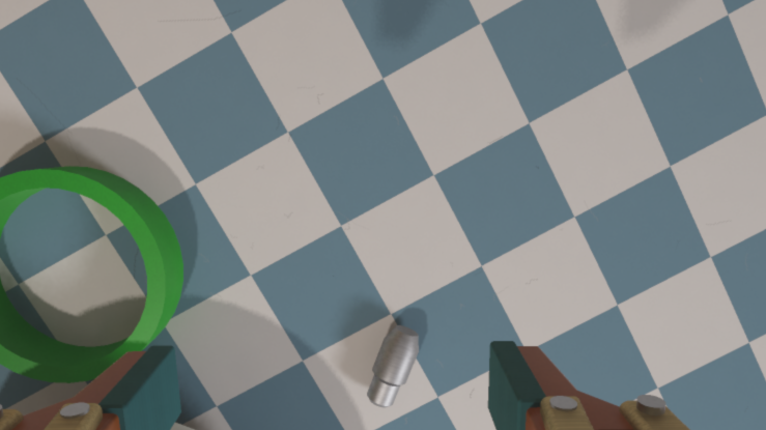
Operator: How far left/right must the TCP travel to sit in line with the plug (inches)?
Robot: 0.7 inches right
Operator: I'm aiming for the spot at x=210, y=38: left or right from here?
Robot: Left
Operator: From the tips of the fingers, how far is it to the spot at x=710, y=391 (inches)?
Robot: 9.0 inches
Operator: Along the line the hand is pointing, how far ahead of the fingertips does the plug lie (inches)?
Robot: 4.6 inches
